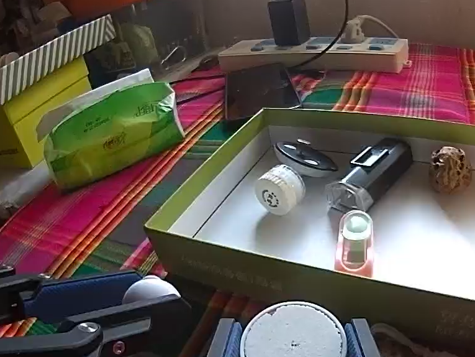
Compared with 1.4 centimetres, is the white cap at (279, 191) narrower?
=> no
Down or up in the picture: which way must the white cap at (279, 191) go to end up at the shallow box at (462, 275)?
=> down
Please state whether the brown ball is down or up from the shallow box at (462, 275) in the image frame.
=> up
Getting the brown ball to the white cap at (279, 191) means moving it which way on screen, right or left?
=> left
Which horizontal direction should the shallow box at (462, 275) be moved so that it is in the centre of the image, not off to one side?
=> left
